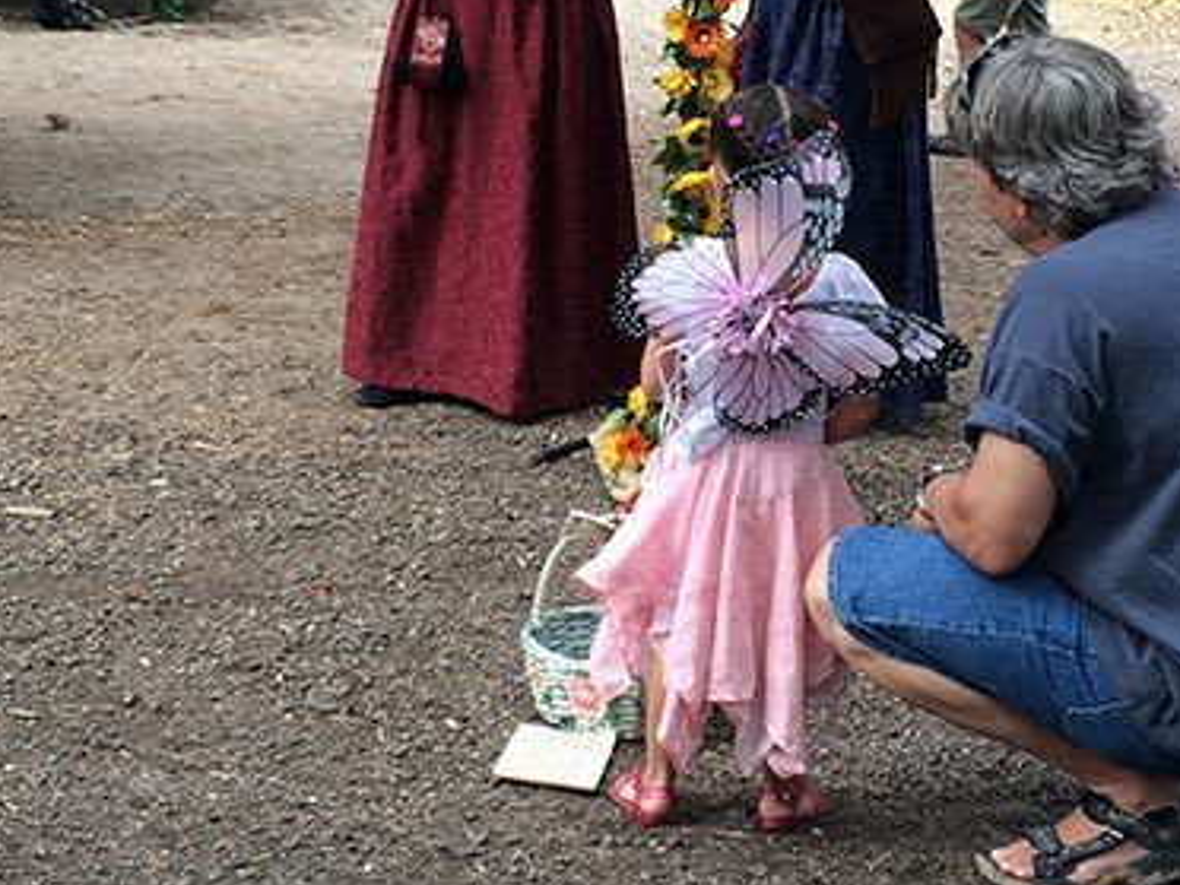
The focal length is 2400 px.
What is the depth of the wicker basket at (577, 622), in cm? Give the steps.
Edge pixels: (571, 511), (599, 731)
Actual span: about 35.5 cm
Span in pixels = sqrt((599 - 571)^2 + (731 - 511)^2) = 222 px
Distance from the camera = focal length * actual span / span in pixels = 2400 * 35.5 / 222 = 383.8 cm
